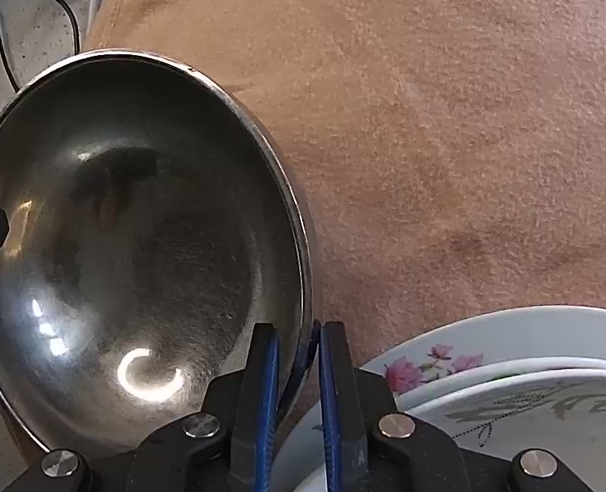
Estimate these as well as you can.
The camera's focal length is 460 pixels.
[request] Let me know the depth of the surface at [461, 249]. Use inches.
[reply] approximately 6.4 inches
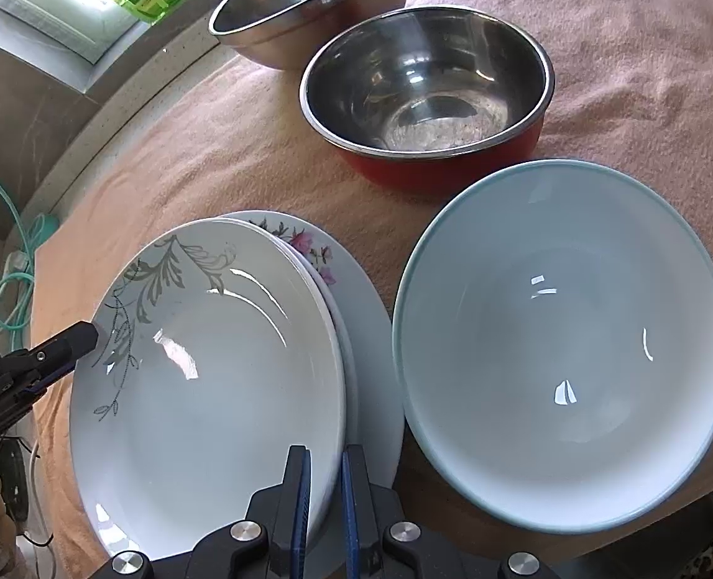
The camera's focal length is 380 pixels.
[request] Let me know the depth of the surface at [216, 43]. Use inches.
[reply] approximately 16.5 inches
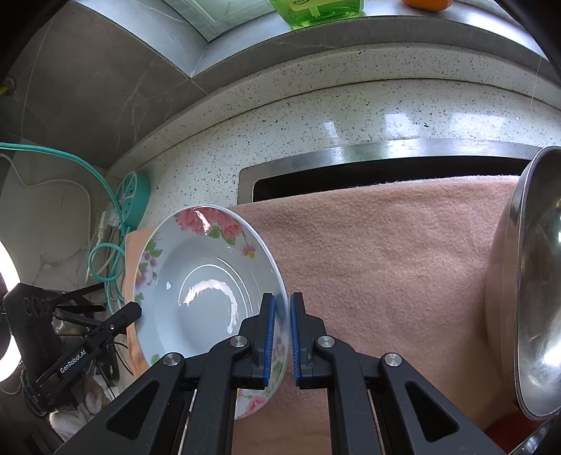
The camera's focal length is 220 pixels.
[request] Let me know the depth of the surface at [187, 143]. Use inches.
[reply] approximately 11.8 inches
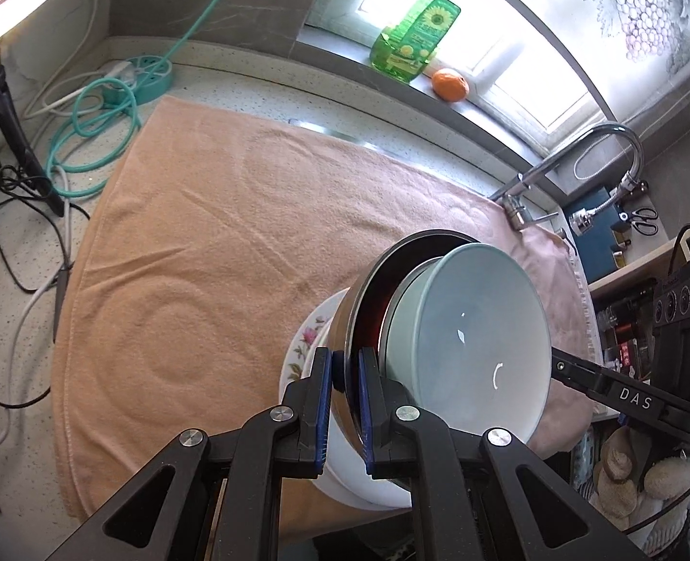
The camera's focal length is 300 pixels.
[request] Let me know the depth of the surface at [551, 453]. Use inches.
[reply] approximately 13.6 inches
